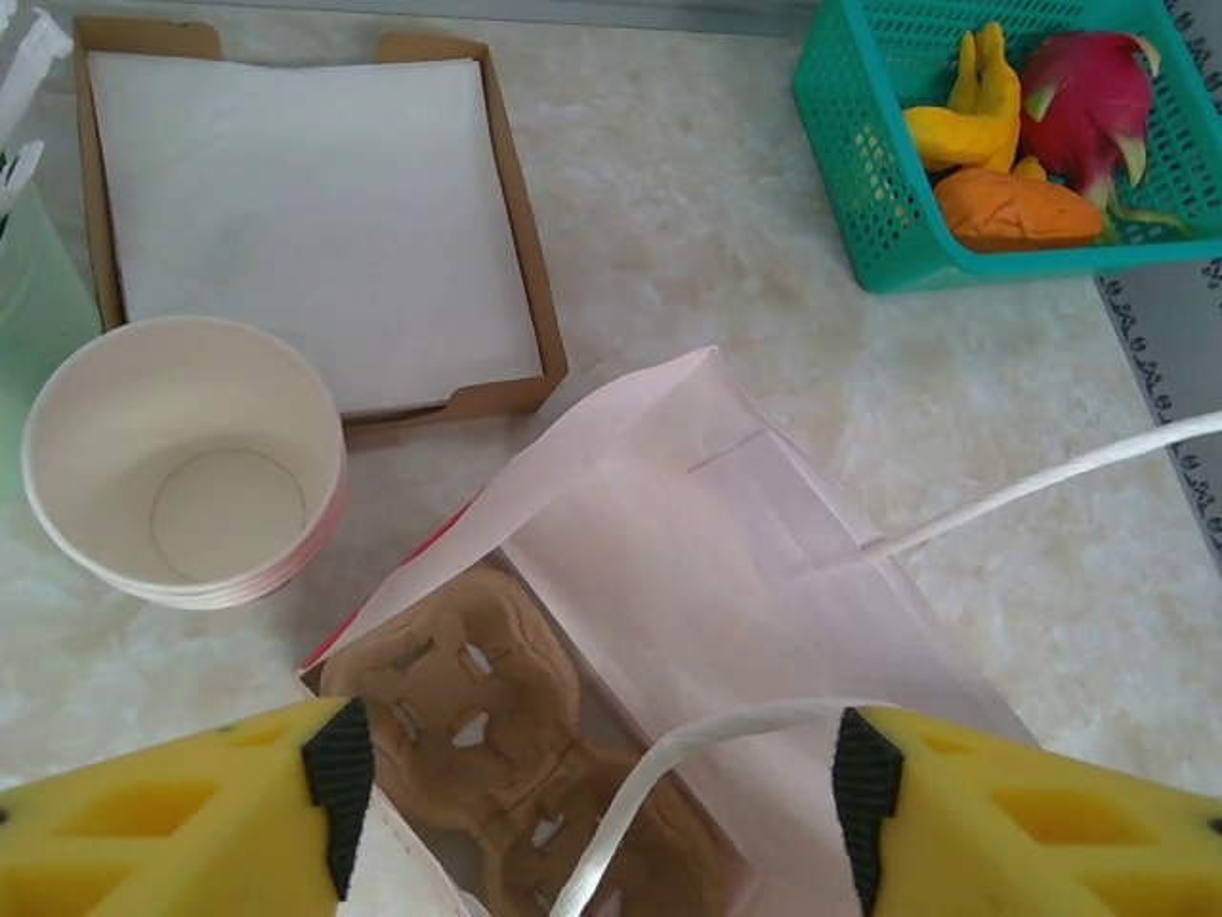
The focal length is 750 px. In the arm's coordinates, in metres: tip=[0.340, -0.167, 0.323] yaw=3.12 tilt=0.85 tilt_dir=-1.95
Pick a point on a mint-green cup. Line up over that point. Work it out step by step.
Mint-green cup: at (48, 310)
Where the gripper would land: (369, 725)
Error right in the image ≈ -0.134 m
Error up in the image ≈ 0.137 m
Image right, in the arm's axes = (cos(yaw), sin(yaw)) = (cos(3.12), sin(3.12)) = (-1.000, 0.022)
Image up, in the arm's axes = (-sin(yaw), cos(yaw)) = (-0.022, -1.000)
Move = error right × image right + error up × image up = -0.134 × (-1.000, 0.022) + 0.137 × (-0.022, -1.000) = (0.131, -0.140) m
Goal = tip + move = (0.340, -0.167) + (0.131, -0.140) = (0.471, -0.307) m
Length of the move = √(0.131² + (-0.140)²) = 0.192 m
Lined up already (within 0.02 m)? 0.192 ≥ 0.02, so no
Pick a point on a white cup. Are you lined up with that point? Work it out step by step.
White cup: at (184, 469)
Where the gripper would land: (369, 725)
Error right in the image ≈ -0.092 m
Error up in the image ≈ 0.103 m
Image right, in the arm's axes = (cos(yaw), sin(yaw)) = (cos(3.12), sin(3.12)) = (-1.000, 0.022)
Image up, in the arm's axes = (-sin(yaw), cos(yaw)) = (-0.022, -1.000)
Move = error right × image right + error up × image up = -0.092 × (-1.000, 0.022) + 0.103 × (-0.022, -1.000) = (0.090, -0.105) m
Goal = tip + move = (0.340, -0.167) + (0.090, -0.105) = (0.430, -0.272) m
Length of the move = √(0.090² + (-0.105)²) = 0.138 m
Lined up (within 0.02 m)? 0.138 ≥ 0.02, so no
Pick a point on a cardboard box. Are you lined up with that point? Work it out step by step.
Cardboard box: at (100, 33)
Where the gripper would land: (369, 725)
Error right in the image ≈ -0.166 m
Error up in the image ≈ 0.320 m
Image right, in the arm's axes = (cos(yaw), sin(yaw)) = (cos(3.12), sin(3.12)) = (-1.000, 0.022)
Image up, in the arm's axes = (-sin(yaw), cos(yaw)) = (-0.022, -1.000)
Move = error right × image right + error up × image up = -0.166 × (-1.000, 0.022) + 0.320 × (-0.022, -1.000) = (0.159, -0.324) m
Goal = tip + move = (0.340, -0.167) + (0.159, -0.324) = (0.499, -0.491) m
Length of the move = √(0.159² + (-0.324)²) = 0.361 m
Lined up (within 0.02 m)? 0.361 ≥ 0.02, so no
